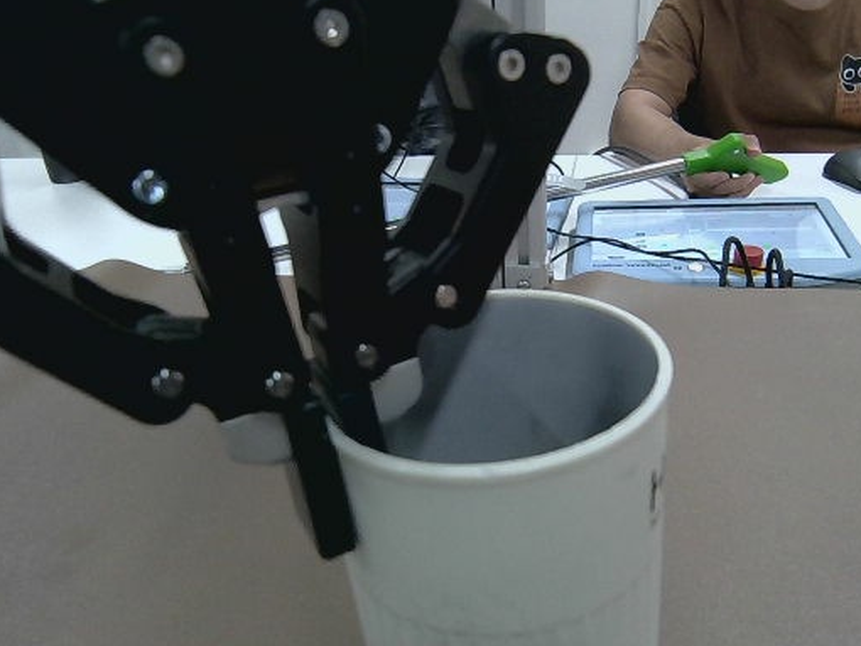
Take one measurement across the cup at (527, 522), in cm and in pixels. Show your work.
Physical span ≈ 7.2 cm
Edges: (357, 522), (660, 522)
Span in the image = 660 − 357 = 303 px
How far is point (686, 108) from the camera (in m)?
1.413
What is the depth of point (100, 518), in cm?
40.8
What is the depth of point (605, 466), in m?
0.164
